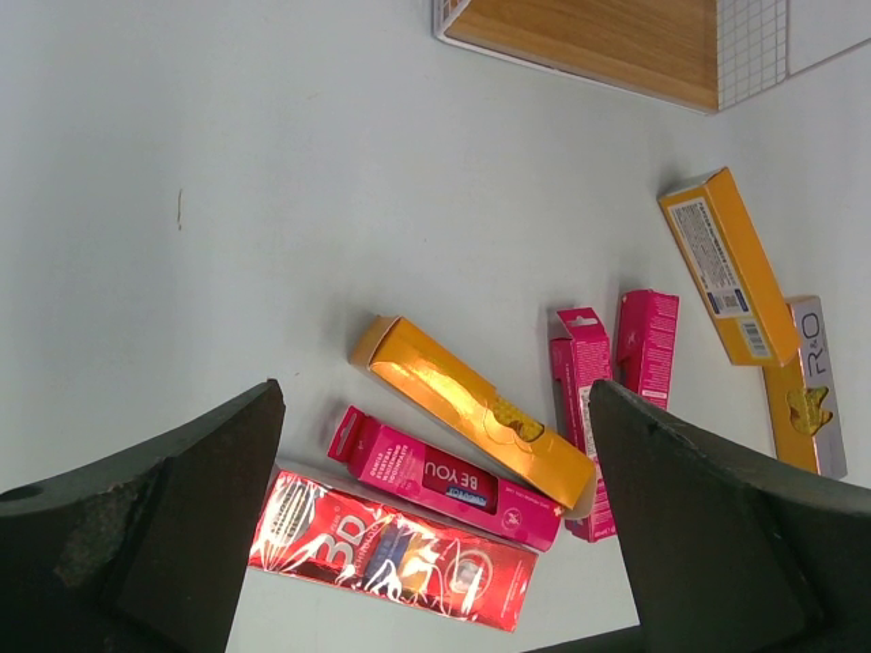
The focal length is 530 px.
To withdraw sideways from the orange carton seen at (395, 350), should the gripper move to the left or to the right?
right
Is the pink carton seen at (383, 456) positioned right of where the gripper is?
no
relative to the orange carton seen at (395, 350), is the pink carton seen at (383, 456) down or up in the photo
down
